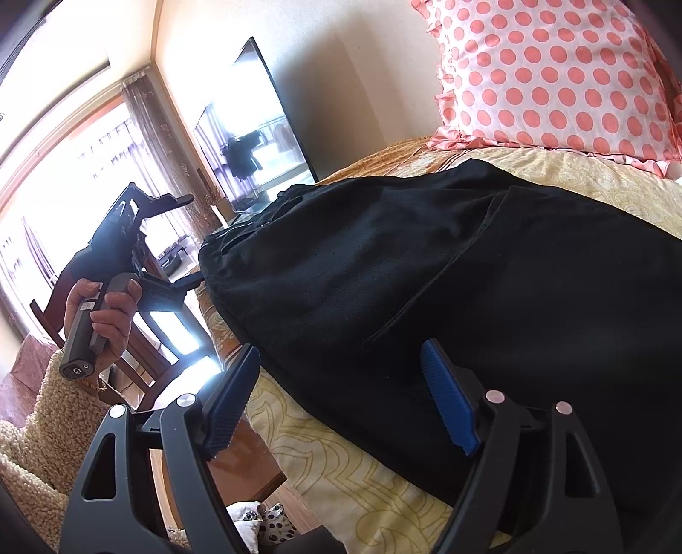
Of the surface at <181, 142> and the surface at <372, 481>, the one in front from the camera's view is the surface at <372, 481>.
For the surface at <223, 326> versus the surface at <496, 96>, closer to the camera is the surface at <223, 326>.
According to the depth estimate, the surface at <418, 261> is 17.2 cm from the camera.
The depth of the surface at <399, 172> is 37.9 cm.
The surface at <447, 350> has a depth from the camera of 11.4 cm.
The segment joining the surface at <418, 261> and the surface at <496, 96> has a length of 35.0 cm.
